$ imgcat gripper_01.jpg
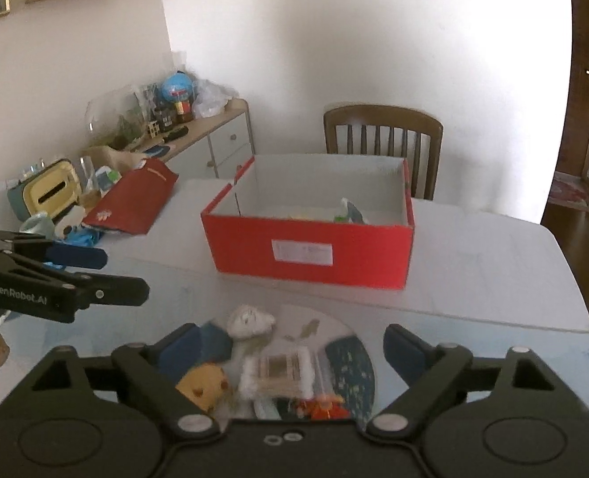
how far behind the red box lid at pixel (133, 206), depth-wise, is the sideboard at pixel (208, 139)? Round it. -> From the camera, the sideboard at pixel (208, 139) is more distant than the red box lid at pixel (133, 206) by 44 cm.
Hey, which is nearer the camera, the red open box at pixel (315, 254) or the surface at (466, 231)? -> Of the red open box at pixel (315, 254) and the surface at (466, 231), the camera is closer to the red open box at pixel (315, 254).
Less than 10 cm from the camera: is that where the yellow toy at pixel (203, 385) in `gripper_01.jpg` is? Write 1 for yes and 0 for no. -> 0
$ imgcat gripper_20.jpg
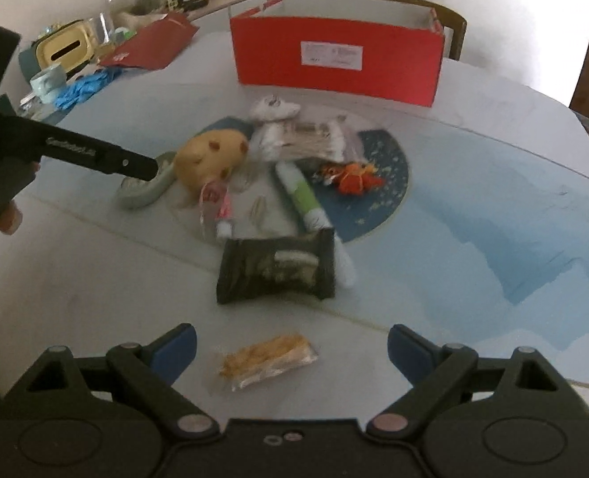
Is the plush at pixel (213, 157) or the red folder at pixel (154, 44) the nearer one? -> Between the red folder at pixel (154, 44) and the plush at pixel (213, 157), the nearer to the camera turns out to be the plush.
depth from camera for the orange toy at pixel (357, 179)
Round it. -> The camera sees the orange toy at pixel (357, 179) at a depth of 28 cm.
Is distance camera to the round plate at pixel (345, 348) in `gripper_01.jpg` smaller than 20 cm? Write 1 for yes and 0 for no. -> 0
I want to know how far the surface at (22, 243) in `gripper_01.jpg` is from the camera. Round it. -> The z-distance from the camera to the surface at (22, 243) in `gripper_01.jpg` is 18 cm.
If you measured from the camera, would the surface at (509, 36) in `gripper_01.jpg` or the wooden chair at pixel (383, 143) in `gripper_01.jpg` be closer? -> Comparing the surface at (509, 36) in `gripper_01.jpg` and the wooden chair at pixel (383, 143) in `gripper_01.jpg`, the smaller distance from the camera belongs to the surface at (509, 36) in `gripper_01.jpg`.
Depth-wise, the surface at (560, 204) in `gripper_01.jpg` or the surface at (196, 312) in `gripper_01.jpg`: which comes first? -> Between the surface at (560, 204) in `gripper_01.jpg` and the surface at (196, 312) in `gripper_01.jpg`, the lens is nearest to the surface at (196, 312) in `gripper_01.jpg`.
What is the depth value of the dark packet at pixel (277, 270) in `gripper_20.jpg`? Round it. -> Along the camera's viewing axis, the dark packet at pixel (277, 270) in `gripper_20.jpg` is 21 cm out.
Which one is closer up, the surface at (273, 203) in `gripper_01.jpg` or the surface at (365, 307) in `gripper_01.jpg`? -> Of the two, the surface at (273, 203) in `gripper_01.jpg` and the surface at (365, 307) in `gripper_01.jpg`, the one nearest the camera is the surface at (365, 307) in `gripper_01.jpg`.
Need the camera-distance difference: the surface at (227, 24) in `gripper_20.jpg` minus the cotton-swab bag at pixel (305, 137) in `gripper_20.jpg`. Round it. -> The distance from the camera to the surface at (227, 24) in `gripper_20.jpg` minus the distance to the cotton-swab bag at pixel (305, 137) in `gripper_20.jpg` comes out to 66 cm.
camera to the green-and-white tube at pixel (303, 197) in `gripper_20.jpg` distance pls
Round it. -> Seen from the camera, the green-and-white tube at pixel (303, 197) in `gripper_20.jpg` lies at a depth of 26 cm.
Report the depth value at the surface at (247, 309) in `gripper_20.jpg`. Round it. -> The z-distance from the camera to the surface at (247, 309) in `gripper_20.jpg` is 22 cm.
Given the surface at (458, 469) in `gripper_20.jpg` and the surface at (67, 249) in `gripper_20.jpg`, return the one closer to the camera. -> Between the surface at (458, 469) in `gripper_20.jpg` and the surface at (67, 249) in `gripper_20.jpg`, the one that comes first in depth is the surface at (458, 469) in `gripper_20.jpg`.
